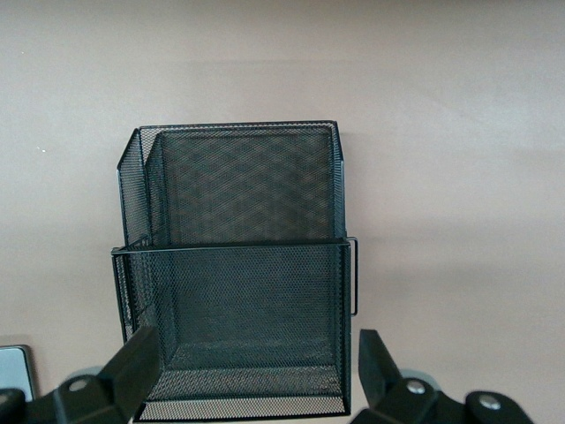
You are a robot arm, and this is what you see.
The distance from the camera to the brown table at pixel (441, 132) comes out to 48.5 centimeters.
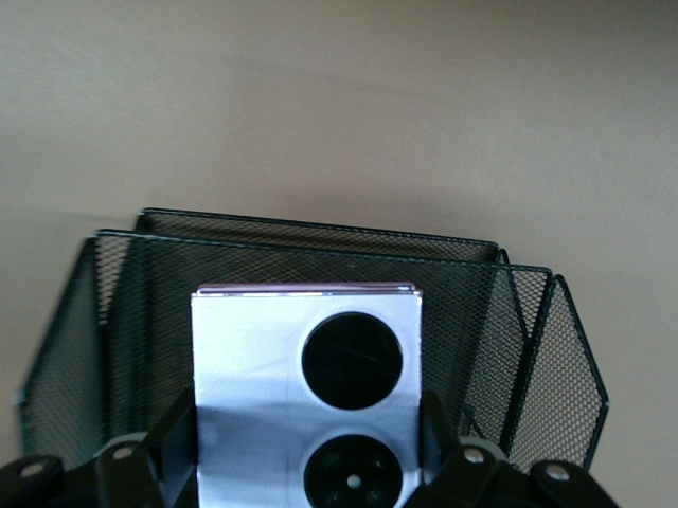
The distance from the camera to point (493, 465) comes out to 10.5 centimeters.
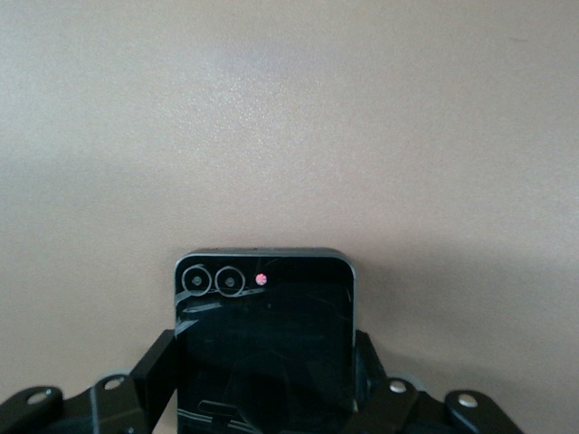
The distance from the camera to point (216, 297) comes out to 14.2 centimeters.
